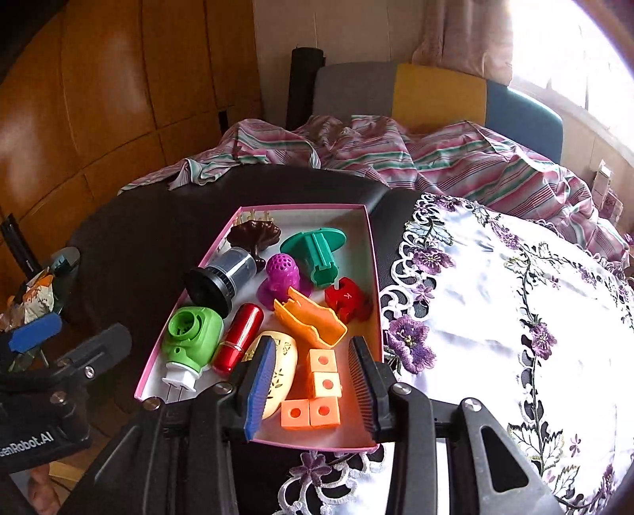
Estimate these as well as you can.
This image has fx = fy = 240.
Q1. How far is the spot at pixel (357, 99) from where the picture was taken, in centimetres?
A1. Somewhere near 82 cm.

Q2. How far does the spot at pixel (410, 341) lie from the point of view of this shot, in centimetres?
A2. Roughly 21 cm.

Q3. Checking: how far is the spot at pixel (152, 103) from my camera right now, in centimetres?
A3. Somewhere near 69 cm.

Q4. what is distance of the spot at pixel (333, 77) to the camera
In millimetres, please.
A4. Close to 825 mm.

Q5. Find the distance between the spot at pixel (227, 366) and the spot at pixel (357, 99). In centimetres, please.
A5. The distance is about 108 cm.

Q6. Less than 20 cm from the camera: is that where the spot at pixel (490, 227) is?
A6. no

